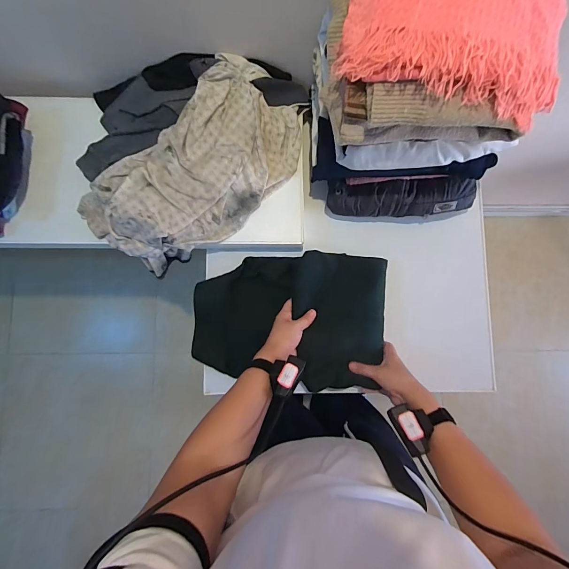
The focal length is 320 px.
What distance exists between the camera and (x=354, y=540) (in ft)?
0.819

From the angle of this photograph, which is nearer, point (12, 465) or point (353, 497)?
point (353, 497)

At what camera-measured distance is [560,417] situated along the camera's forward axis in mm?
1362

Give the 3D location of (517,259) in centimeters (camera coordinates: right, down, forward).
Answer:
(98.9, -10.5, 138.1)

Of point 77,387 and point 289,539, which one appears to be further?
point 77,387

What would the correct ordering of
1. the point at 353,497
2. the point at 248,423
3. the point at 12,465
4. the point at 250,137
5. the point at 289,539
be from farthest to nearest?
1. the point at 12,465
2. the point at 250,137
3. the point at 248,423
4. the point at 353,497
5. the point at 289,539

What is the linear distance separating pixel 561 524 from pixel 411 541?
1625mm

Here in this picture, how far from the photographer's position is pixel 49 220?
680mm

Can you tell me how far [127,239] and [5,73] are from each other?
15.94 inches

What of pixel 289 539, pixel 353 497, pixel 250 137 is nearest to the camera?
pixel 289 539

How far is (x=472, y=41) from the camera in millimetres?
351

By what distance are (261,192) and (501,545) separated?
0.611 m

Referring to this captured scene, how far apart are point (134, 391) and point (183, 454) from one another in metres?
1.167

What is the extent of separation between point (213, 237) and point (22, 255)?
1.219 metres

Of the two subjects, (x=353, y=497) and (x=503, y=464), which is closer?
(x=353, y=497)

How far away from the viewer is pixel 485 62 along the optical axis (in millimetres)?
356

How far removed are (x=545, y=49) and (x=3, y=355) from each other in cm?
181.4

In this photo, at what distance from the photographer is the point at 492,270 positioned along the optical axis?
1.385 m

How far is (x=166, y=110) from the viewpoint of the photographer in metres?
0.587

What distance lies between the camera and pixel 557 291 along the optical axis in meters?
1.379

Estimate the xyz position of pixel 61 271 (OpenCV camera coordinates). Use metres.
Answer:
(-0.951, -0.057, 1.384)

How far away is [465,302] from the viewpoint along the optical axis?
2.311 ft

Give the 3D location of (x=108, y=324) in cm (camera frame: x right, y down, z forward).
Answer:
(-75.5, 17.0, 139.5)
